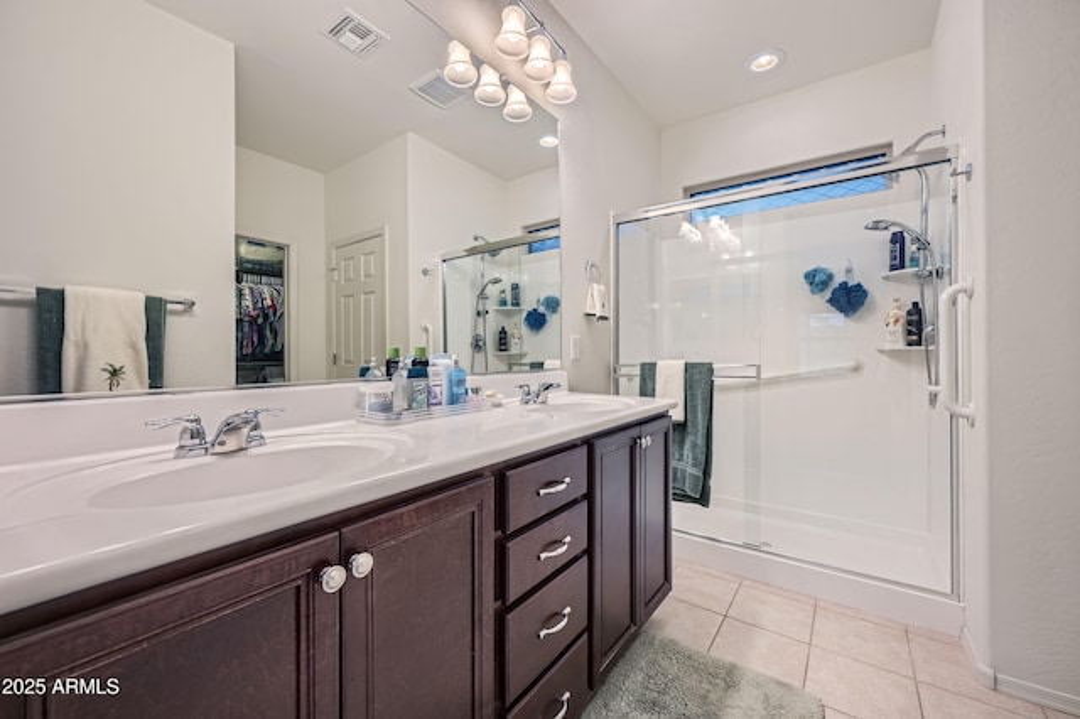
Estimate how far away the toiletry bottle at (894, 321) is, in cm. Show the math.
Edge pixels: (896, 297), (894, 346)
True size ≈ 25.1 cm
Size in the image = √((896 - 894)² + (346 - 297)²) = 49 px
Focal length ≈ 430 px
Distance = focal length × true size / size in the image = 430 × 25.1 / 49 = 220.3 cm
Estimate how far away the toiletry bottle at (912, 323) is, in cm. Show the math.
Edge pixels: (914, 301), (914, 346)
True size ≈ 22.6 cm
Size in the image = 346 - 301 = 45 px
Distance = focal length × true size / size in the image = 430 × 22.6 / 45 = 216.0 cm
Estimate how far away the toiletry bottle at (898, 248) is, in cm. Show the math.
Edge pixels: (897, 230), (897, 270)
True size ≈ 20.6 cm
Size in the image = 270 - 230 = 40 px
Distance = focal length × true size / size in the image = 430 × 20.6 / 40 = 221.4 cm
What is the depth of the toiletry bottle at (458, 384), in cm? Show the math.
Edge pixels: (457, 358), (458, 404)
True size ≈ 15.2 cm
Size in the image = √((458 - 457)² + (404 - 358)²) = 46 px
Distance = focal length × true size / size in the image = 430 × 15.2 / 46 = 142.1 cm
